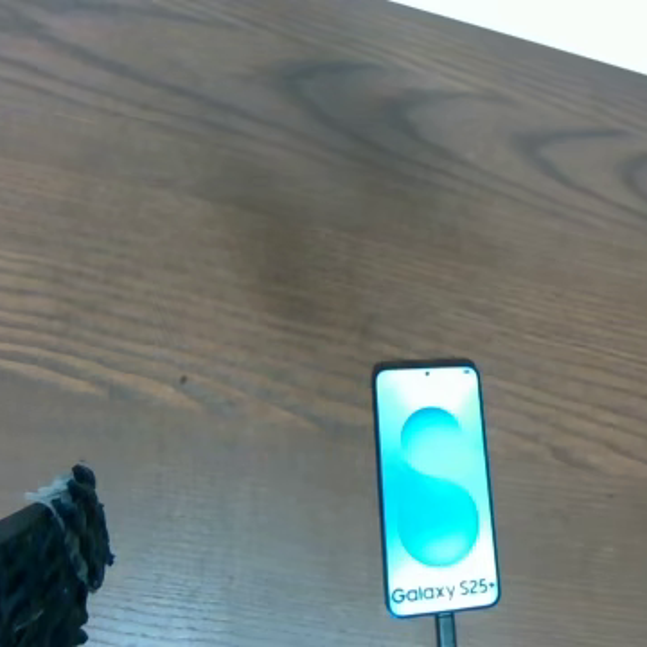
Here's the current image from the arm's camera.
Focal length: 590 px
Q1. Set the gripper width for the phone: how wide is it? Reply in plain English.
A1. Something like 0.074 m.

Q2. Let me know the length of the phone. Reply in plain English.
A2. Looks like 0.160 m.

